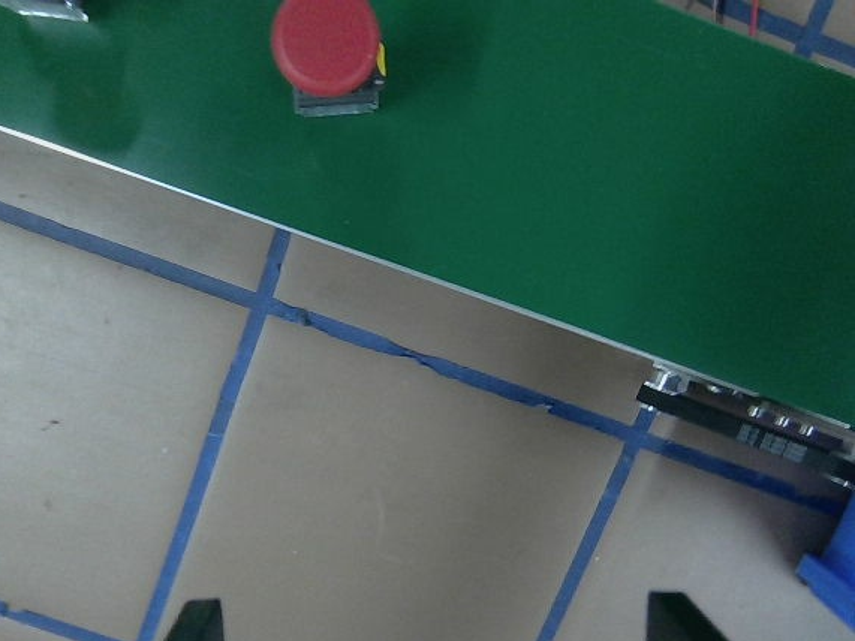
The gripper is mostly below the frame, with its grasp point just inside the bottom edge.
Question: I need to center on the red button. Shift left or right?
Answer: Left

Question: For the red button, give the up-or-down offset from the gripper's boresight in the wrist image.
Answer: Up 16.7 centimeters

